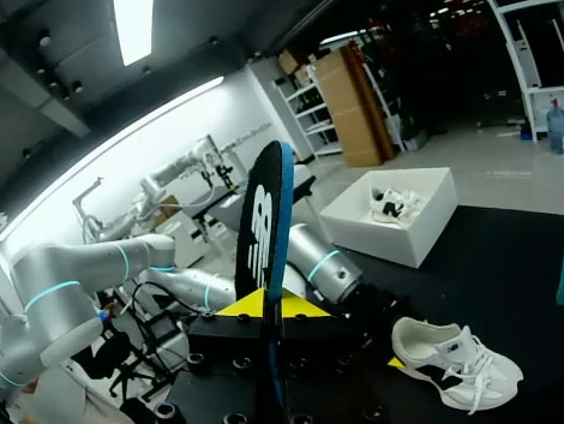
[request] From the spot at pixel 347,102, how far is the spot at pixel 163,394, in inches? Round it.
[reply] Just about 157in.
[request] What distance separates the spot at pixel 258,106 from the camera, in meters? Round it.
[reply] It's roughly 4.85m from the lens.
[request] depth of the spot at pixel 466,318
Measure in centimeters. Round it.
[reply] Somewhere near 40cm.
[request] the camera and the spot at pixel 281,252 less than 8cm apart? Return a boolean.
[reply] False
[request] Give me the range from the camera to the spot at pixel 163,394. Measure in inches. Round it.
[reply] The camera is 58in from the spot at pixel 163,394.
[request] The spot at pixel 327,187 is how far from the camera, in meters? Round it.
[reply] 3.70m or so.
